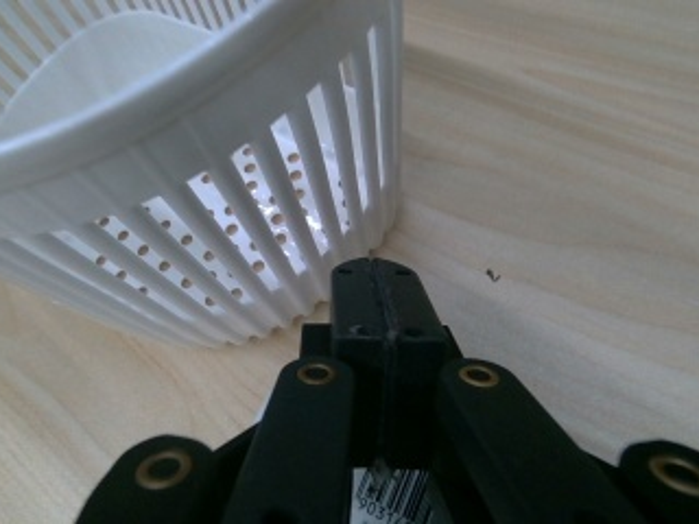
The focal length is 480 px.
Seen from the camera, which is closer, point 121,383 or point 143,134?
point 143,134

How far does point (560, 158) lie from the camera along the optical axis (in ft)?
0.54

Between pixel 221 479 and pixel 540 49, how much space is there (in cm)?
19.0

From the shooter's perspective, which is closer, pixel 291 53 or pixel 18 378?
pixel 291 53

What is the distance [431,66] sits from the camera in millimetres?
190

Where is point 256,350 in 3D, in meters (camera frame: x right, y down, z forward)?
(-0.029, 0.028, 0.149)

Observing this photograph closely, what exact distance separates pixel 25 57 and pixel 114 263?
0.14 metres

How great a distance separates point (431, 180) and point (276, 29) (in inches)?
4.38

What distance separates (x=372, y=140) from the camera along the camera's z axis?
106 mm

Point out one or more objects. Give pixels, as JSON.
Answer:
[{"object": "barcode label", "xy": [394, 505]}]

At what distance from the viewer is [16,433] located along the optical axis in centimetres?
14.8

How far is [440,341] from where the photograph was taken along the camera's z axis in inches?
2.96

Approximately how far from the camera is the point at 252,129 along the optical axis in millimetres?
73

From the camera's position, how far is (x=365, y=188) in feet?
0.40

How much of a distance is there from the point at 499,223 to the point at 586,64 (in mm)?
76

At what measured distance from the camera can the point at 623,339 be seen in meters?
0.14

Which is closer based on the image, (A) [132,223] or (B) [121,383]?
(A) [132,223]

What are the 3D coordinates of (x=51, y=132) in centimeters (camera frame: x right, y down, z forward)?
(-3.7, -1.6, 5.6)
